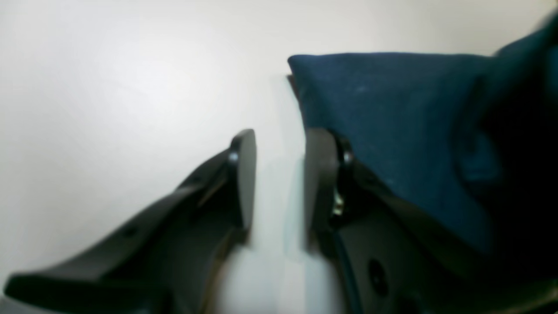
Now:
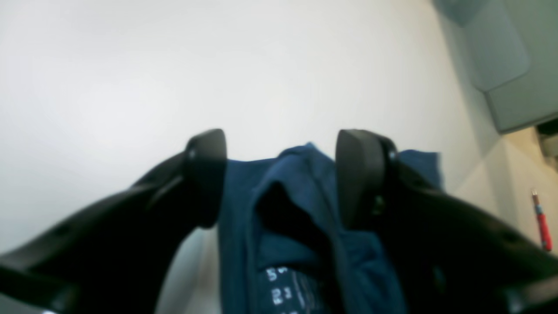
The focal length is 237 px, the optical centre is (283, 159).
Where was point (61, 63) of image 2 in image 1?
out of view
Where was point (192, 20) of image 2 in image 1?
out of view
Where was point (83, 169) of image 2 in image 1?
[133, 78]
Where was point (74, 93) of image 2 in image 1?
out of view
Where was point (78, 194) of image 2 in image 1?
[132, 107]
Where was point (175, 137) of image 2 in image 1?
[234, 37]
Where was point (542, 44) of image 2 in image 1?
out of view
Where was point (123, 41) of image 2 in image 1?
out of view
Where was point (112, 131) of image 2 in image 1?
[159, 32]
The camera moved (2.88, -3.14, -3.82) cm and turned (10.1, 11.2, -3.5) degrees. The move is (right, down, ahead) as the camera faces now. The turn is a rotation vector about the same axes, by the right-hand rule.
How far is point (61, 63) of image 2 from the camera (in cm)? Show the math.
Same point in image 1: out of view, so can't triangulate
Estimated depth ≈ 15.7 cm
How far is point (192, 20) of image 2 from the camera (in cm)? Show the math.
Same point in image 1: out of view, so can't triangulate
Estimated depth ≈ 21.8 cm
